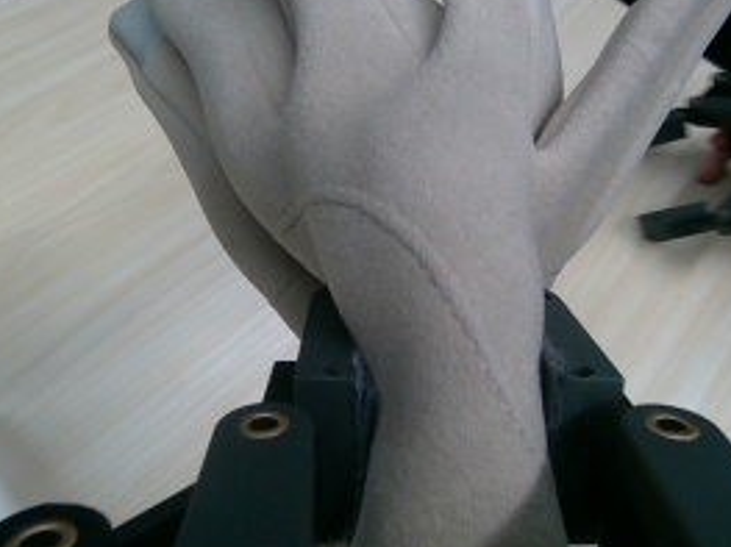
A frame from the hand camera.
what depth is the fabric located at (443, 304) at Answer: 8.0cm
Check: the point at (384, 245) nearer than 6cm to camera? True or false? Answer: false
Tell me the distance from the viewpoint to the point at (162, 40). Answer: 12.1cm
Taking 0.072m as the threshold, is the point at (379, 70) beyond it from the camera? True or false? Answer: true
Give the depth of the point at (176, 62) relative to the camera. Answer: 11.8cm
